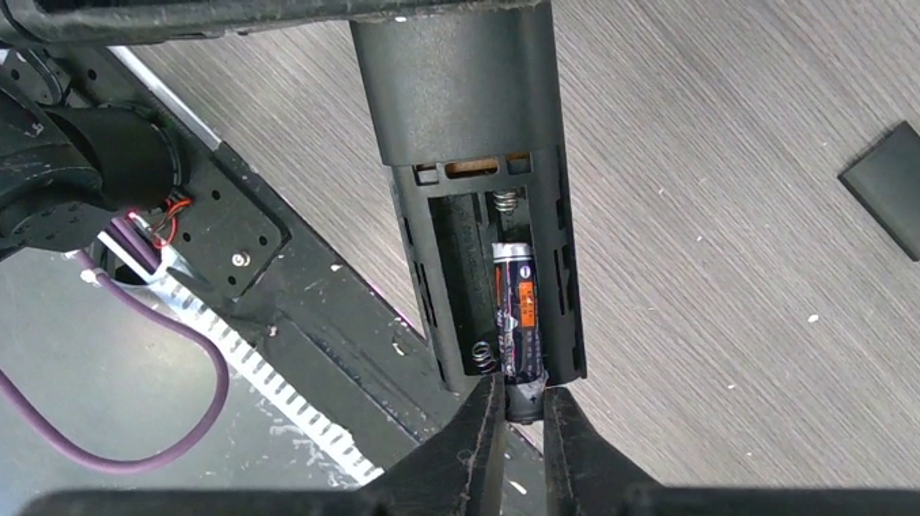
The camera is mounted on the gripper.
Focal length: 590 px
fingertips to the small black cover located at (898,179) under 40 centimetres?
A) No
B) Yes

B

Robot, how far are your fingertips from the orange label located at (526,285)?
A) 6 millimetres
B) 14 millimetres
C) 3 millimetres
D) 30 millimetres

D

